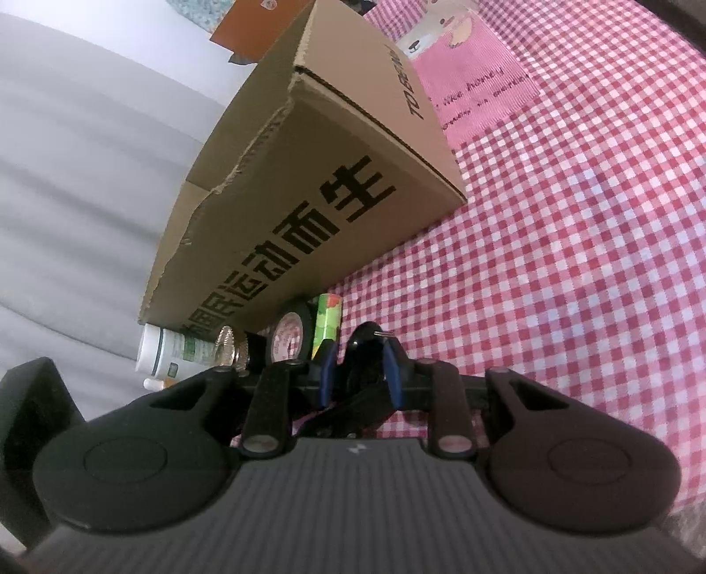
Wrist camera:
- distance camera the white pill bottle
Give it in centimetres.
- 27.4 cm.
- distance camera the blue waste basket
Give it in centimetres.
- Blue waste basket not found.
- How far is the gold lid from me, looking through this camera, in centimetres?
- 24.8 cm.
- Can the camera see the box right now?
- Yes.
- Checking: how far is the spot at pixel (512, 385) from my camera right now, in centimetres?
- 8.0 cm.
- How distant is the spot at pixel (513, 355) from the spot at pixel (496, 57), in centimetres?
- 20.2 cm.
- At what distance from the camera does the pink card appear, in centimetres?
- 20.1 cm.
